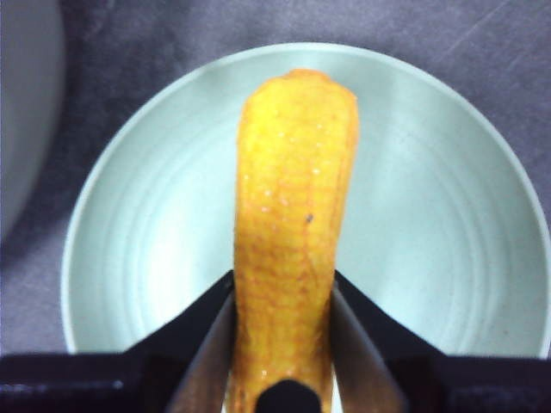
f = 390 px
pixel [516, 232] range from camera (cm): 16.9
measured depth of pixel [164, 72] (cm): 19.7
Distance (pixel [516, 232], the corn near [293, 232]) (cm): 12.0
